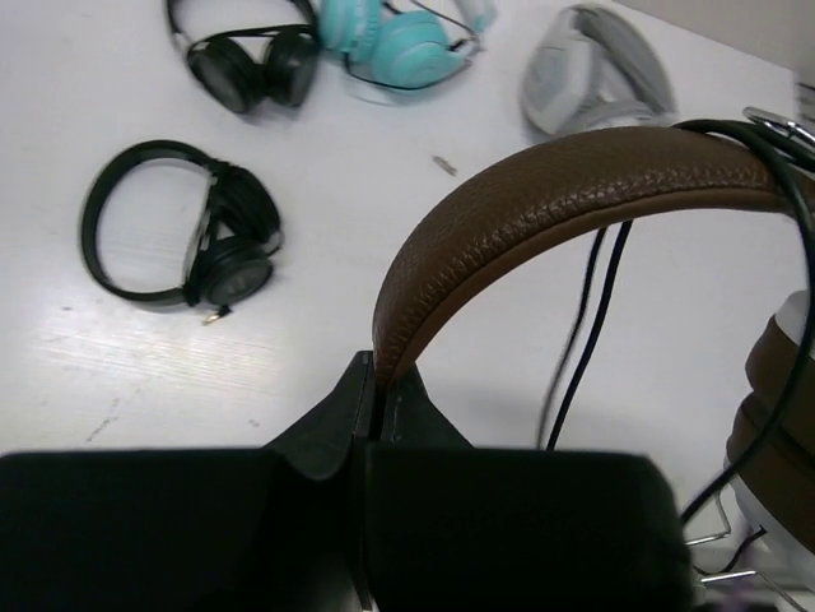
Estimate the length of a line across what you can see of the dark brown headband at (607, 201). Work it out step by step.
Actual size ≈ 7.9 cm
Endpoints: (376, 299), (739, 146)
Size in the image = √((739 − 376)² + (299 − 146)²) = 394 px
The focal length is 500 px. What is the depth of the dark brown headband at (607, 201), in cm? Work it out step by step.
Depth = focal length × actual size / size in the image = 500 × 7.9 / 394 = 10.0 cm
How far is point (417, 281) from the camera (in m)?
0.105
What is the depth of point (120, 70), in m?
0.476
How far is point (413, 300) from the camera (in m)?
0.106
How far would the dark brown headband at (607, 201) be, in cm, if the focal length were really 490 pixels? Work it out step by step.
Depth = focal length × actual size / size in the image = 490 × 7.9 / 394 = 9.8 cm
